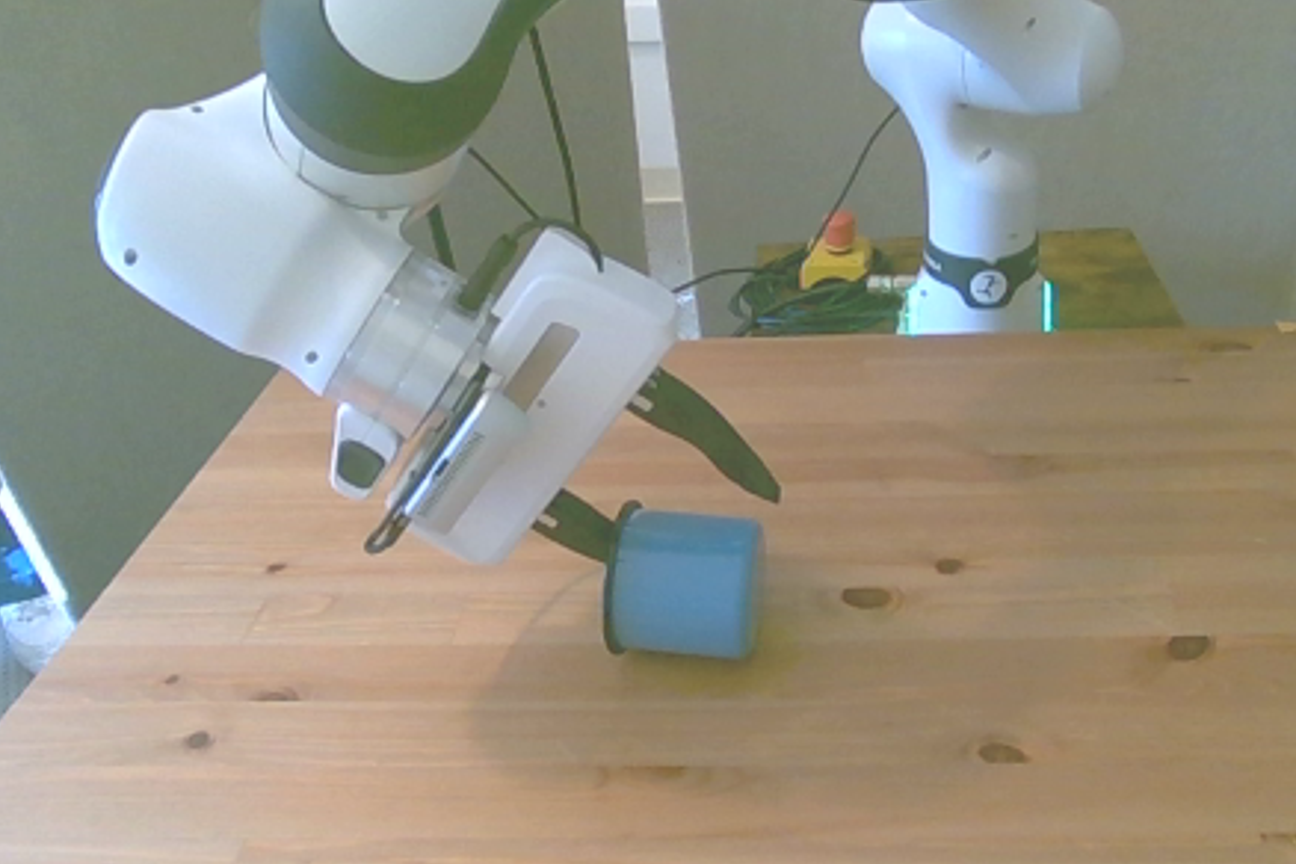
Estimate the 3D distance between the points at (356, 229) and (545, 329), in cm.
10.2
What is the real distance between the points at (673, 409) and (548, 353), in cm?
6.7
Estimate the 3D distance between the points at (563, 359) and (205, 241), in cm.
16.3
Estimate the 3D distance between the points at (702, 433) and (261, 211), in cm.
22.8
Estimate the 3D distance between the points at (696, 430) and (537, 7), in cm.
21.5
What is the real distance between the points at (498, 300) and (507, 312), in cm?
1.6
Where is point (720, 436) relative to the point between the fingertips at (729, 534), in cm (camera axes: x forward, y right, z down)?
-4.4, -0.2, -5.5
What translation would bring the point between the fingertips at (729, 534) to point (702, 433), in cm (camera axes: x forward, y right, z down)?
-5.4, -1.0, -5.7
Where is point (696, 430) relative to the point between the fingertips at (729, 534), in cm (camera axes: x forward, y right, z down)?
-5.5, -1.3, -5.8
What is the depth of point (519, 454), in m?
0.59
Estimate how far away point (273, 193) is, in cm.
52.3
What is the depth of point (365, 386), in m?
0.54
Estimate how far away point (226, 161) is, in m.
0.52
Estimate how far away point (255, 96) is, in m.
0.55
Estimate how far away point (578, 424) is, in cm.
58.0
